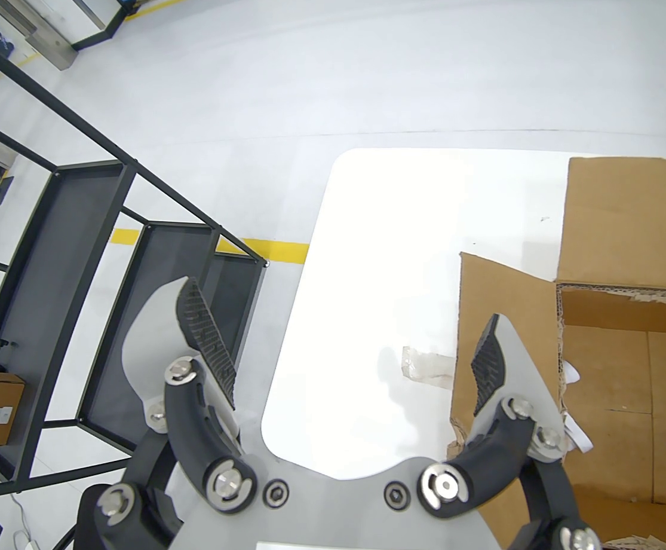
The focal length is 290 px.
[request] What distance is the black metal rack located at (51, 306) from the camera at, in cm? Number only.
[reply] 63.0
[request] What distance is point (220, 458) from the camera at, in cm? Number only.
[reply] 6.6
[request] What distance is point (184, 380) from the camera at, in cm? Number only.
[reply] 8.6
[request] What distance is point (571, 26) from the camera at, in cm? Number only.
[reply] 128.8
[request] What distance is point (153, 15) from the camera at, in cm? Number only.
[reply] 248.0
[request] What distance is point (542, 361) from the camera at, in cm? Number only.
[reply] 24.3
